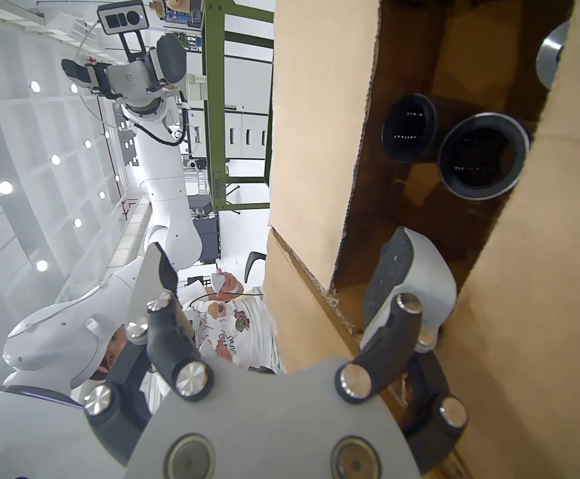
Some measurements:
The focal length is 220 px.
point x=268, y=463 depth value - 4 centimetres
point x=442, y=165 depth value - 14 centimetres
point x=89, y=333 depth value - 36 centimetres
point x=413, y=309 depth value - 7 centimetres
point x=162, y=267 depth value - 10 centimetres
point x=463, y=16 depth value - 16 centimetres
